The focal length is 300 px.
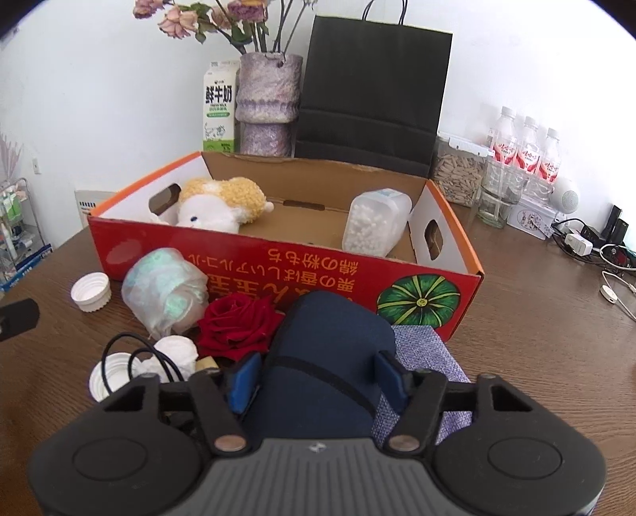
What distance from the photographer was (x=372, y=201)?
0.854 feet

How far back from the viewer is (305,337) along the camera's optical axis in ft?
0.448

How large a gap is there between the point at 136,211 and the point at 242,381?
256mm

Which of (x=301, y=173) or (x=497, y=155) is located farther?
(x=497, y=155)

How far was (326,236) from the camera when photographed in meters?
0.343

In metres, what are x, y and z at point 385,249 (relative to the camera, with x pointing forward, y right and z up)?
(0.280, 0.064, 0.036)

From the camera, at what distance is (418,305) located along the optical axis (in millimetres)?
200

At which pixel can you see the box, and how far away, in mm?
[278,270], 199 mm

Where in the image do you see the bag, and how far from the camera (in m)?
(163, 290), 0.166 m

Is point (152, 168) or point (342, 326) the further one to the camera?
point (152, 168)

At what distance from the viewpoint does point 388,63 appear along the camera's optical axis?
0.395 meters

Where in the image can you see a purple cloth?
(427, 353)

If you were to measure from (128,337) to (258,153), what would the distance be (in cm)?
46.9

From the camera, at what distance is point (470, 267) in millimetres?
195

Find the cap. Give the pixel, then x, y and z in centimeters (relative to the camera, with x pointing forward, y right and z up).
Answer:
[92, 292], at (20.5, -20.0, -0.5)

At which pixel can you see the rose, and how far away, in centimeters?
(239, 322), 18.0 centimeters

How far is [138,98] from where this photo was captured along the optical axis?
1.998ft

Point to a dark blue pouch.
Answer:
[330, 357]

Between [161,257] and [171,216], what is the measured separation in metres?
0.165

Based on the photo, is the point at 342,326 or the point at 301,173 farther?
the point at 301,173

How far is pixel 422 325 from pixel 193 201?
0.241 metres

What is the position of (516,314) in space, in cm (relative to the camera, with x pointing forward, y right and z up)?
(26.5, 21.1, -3.0)

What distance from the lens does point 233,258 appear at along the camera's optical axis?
7.82 inches
